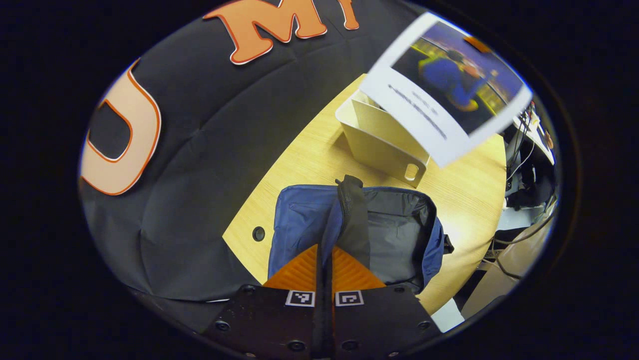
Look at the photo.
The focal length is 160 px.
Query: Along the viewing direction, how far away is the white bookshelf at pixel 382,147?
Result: 325 millimeters
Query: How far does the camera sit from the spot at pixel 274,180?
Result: 561 millimeters
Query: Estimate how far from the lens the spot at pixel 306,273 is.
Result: 91 millimeters
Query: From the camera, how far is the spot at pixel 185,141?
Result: 251 millimeters
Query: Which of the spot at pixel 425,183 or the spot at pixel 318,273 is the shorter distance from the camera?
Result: the spot at pixel 318,273
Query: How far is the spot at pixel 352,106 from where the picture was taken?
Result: 371 millimeters
